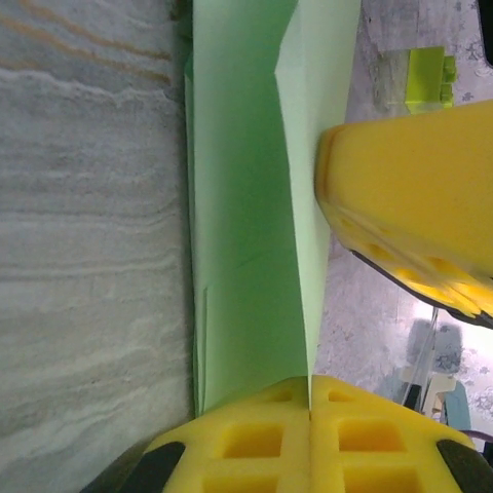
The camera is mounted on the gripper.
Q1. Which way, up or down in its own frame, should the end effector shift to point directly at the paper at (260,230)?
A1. Move the gripper up.

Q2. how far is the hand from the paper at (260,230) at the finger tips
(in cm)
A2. The paper at (260,230) is 4 centimetres away.

